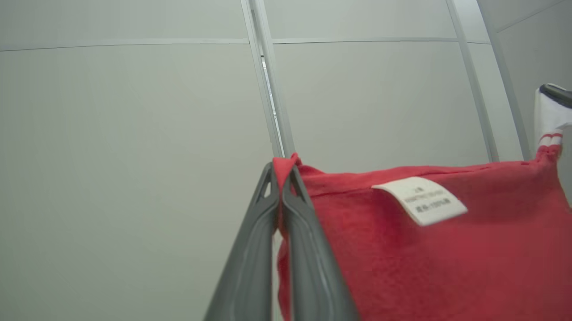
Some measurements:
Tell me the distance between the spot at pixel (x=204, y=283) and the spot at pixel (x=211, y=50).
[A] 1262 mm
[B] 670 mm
B
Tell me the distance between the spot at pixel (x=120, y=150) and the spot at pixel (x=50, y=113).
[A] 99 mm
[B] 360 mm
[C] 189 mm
C
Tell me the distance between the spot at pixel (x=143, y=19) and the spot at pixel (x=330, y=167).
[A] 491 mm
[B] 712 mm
B
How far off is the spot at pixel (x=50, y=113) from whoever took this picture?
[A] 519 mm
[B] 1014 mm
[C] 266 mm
A
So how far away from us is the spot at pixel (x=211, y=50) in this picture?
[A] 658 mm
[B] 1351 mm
A
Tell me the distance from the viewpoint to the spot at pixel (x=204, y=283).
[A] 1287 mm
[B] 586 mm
B
